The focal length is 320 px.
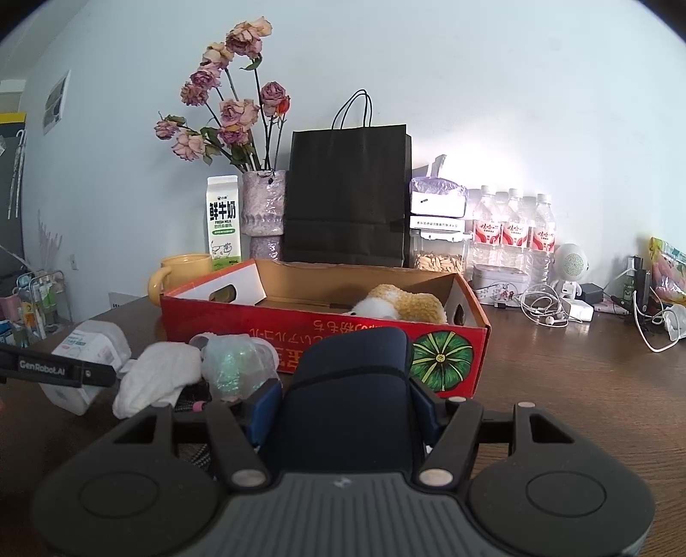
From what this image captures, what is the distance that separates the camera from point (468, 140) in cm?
58.7

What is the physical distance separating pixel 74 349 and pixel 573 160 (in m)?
0.89

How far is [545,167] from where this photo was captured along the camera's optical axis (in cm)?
54.9

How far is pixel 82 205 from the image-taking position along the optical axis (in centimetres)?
105.6

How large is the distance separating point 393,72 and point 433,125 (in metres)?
0.16

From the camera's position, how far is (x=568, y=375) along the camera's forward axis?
298 millimetres

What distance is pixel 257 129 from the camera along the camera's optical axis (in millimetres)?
657

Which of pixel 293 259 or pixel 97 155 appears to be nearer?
pixel 293 259

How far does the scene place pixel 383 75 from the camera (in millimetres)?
588

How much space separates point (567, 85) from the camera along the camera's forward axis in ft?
1.50

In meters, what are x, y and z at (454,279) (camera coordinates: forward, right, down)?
(0.448, 0.161, -0.044)

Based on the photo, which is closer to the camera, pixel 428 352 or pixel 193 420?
pixel 193 420

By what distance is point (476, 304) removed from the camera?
0.969ft

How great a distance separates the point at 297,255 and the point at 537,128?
61.8cm

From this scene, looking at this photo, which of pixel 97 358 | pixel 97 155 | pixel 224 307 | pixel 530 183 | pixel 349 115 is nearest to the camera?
pixel 97 358

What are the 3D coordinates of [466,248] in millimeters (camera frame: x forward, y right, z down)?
(553, 226, -112)

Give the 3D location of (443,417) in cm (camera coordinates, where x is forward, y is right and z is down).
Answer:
(9.1, 3.0, 3.3)

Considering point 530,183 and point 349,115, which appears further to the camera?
point 349,115

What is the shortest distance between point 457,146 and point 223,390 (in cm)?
65.5

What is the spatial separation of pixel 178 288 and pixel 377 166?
0.43 meters

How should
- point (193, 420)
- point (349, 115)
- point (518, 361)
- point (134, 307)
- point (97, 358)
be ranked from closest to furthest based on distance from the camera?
1. point (193, 420)
2. point (97, 358)
3. point (518, 361)
4. point (134, 307)
5. point (349, 115)

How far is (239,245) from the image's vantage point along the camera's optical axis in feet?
2.21

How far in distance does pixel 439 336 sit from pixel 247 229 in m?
0.56
